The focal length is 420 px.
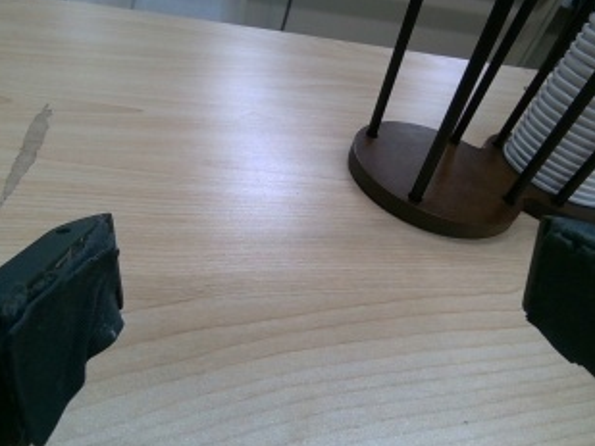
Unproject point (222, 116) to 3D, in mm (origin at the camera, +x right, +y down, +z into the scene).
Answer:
(-50, -71, 275)

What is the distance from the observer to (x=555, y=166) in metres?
0.261

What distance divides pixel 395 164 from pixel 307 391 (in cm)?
15.3

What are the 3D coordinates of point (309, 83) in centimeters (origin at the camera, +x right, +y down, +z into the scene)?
(0.9, -11.6, 34.8)

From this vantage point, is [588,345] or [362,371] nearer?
[588,345]

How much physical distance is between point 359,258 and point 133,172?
122 millimetres

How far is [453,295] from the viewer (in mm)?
198

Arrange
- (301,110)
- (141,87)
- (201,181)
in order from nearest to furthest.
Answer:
(201,181) < (141,87) < (301,110)

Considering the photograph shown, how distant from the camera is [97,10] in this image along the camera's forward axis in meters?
0.366

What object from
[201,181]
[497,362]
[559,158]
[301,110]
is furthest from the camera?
[301,110]

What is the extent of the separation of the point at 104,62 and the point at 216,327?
0.235 meters

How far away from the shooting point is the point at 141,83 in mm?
284

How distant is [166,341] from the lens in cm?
14.6

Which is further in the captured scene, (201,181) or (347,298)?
(201,181)

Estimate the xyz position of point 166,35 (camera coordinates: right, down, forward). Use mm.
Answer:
(-115, -164, 360)

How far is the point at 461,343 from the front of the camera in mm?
177

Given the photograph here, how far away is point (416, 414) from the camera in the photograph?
0.148 meters

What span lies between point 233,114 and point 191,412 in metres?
0.201

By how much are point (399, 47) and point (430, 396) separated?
185 mm

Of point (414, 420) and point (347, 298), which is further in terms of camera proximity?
point (347, 298)

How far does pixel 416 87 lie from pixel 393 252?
0.245 meters

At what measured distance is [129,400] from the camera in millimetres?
128

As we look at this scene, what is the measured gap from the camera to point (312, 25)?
148.7 centimetres
